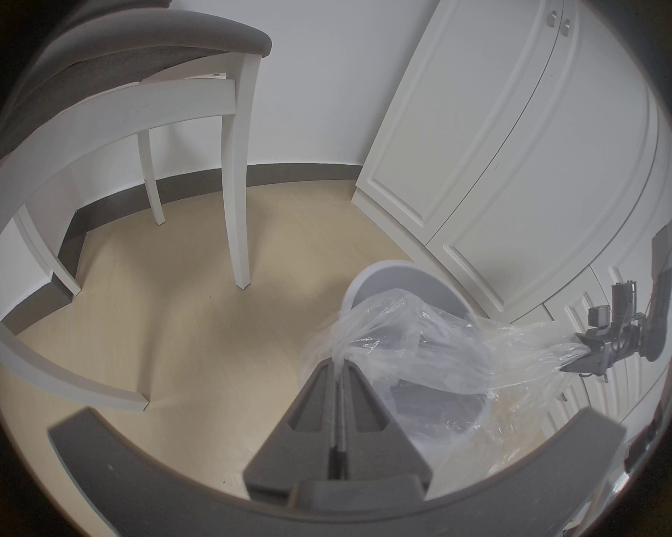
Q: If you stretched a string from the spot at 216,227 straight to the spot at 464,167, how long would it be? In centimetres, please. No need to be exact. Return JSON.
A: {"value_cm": 76}
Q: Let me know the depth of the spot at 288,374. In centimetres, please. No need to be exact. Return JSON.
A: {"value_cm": 32}
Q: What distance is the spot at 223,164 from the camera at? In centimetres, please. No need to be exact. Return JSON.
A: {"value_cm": 19}
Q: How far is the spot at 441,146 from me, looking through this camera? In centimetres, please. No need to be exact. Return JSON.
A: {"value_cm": 44}
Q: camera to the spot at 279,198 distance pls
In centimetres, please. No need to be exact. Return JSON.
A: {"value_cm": 67}
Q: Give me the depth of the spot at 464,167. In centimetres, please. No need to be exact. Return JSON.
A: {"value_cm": 42}
